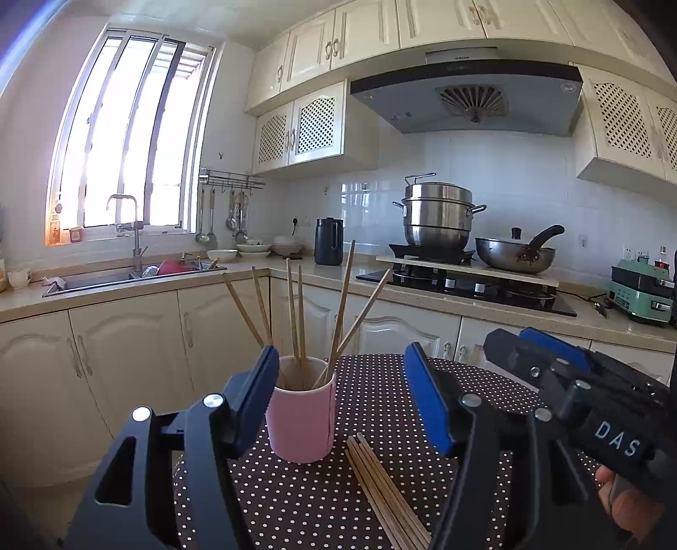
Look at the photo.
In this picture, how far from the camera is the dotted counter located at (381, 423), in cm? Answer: 32.0 cm
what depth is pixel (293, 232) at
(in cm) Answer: 182.4 cm
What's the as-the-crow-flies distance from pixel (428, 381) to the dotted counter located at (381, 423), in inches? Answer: 11.0 in
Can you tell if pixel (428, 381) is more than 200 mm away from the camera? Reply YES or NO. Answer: NO
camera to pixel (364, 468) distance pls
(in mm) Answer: 232 mm
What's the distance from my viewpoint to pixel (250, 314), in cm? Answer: 104.4 cm
